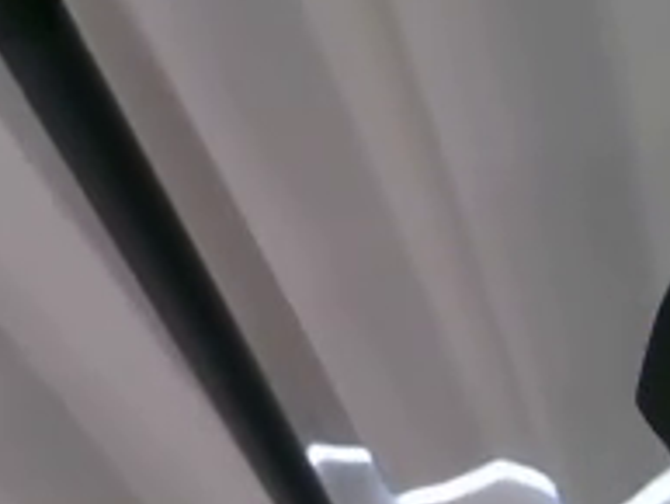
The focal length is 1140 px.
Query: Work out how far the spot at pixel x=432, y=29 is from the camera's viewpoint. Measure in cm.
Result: Roughly 83.6 cm
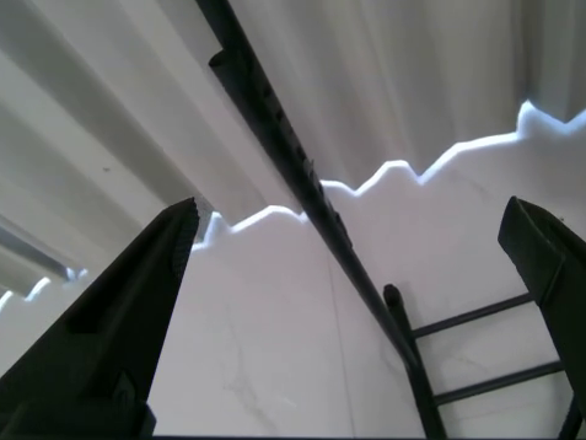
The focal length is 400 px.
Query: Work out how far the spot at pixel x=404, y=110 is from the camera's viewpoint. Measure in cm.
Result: Roughly 85.0 cm
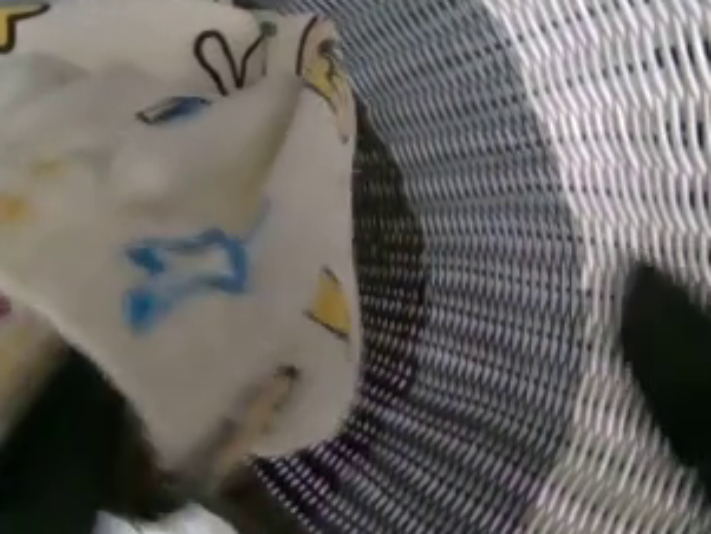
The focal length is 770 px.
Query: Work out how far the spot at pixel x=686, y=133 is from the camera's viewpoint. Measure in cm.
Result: Roughly 38.2 cm
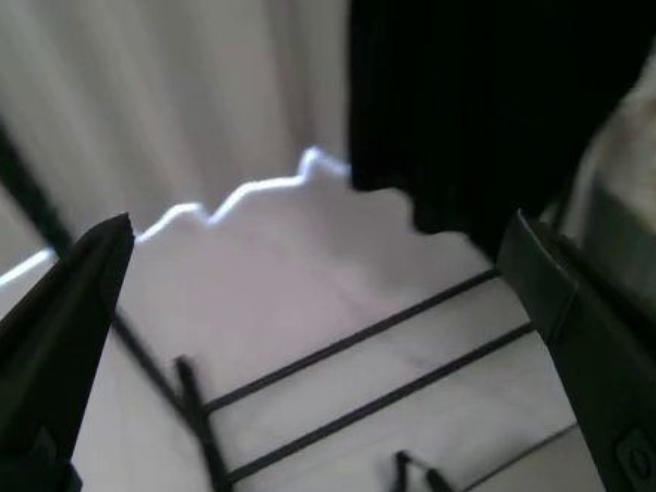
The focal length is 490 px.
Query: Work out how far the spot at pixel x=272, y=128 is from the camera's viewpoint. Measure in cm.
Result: Roughly 98.2 cm
